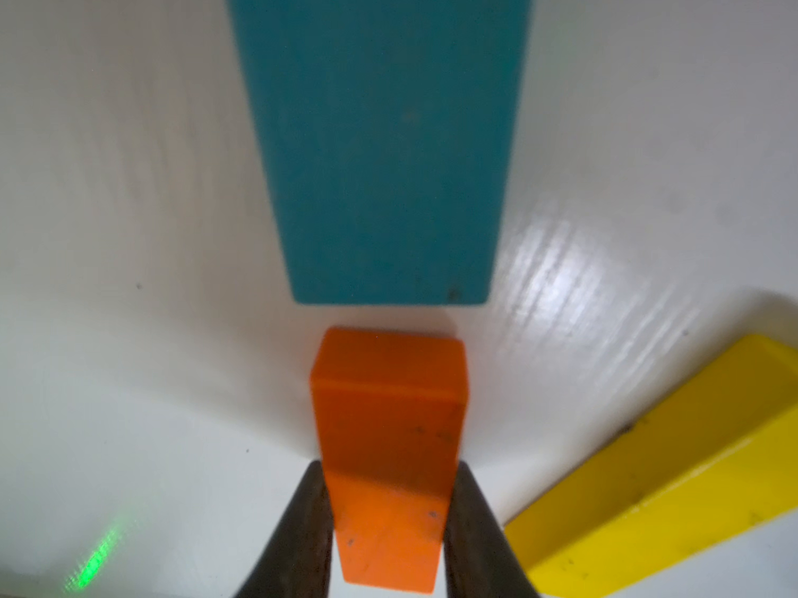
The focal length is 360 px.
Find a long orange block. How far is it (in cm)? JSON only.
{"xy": [387, 380], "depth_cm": 6.4}
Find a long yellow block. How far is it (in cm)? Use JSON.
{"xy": [773, 426], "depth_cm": 6.0}
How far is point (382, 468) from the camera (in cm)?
7.3
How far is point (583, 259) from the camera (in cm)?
6.1
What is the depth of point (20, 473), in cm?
11.6
